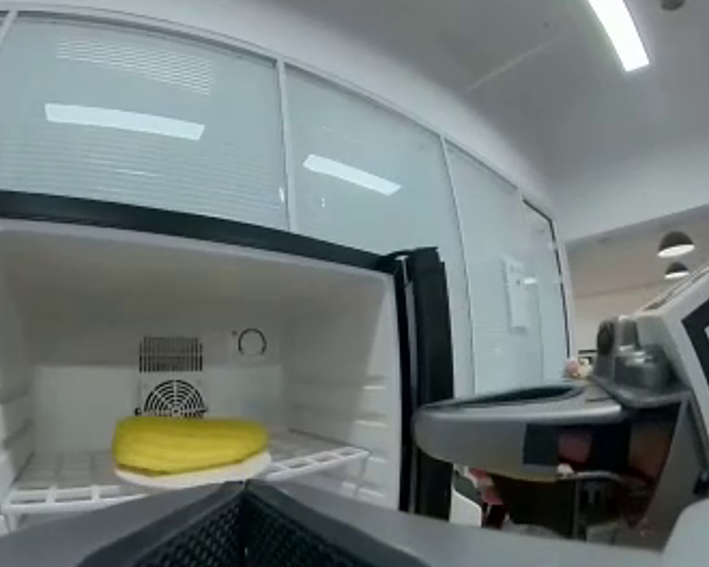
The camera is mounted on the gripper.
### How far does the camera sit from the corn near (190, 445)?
21.9 centimetres

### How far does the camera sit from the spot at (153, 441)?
20.3 centimetres

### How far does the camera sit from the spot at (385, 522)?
7.4 centimetres

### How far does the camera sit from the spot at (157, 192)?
81.6 centimetres

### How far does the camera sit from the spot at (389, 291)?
35.7 centimetres

